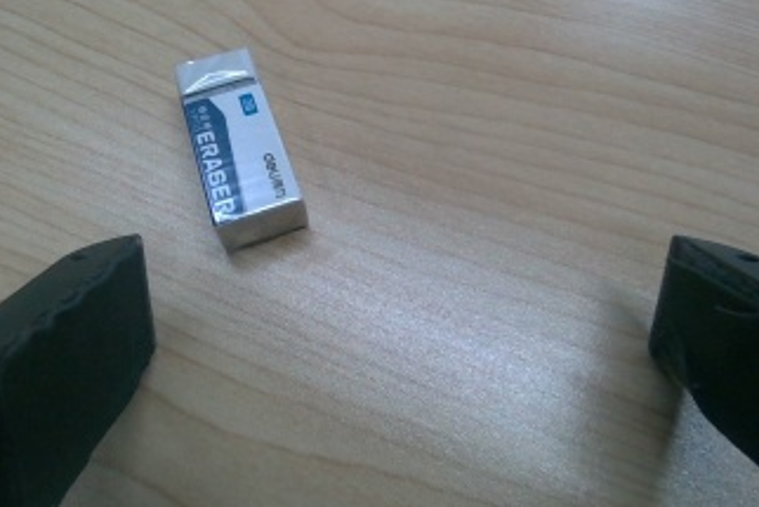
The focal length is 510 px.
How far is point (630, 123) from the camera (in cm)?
12.0
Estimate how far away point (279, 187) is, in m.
0.10
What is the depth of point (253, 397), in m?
0.09
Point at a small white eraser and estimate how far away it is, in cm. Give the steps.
Pixel: (239, 147)
Opposite edges: (196, 160), (279, 133)
Span in pixels = sqrt((279 - 196)**2 + (160 - 133)**2) = 87 px
Actual span ~ 1.7 cm
Depth = focal length * actual span / span in pixels = 510 * 1.7 / 87 = 10.0 cm
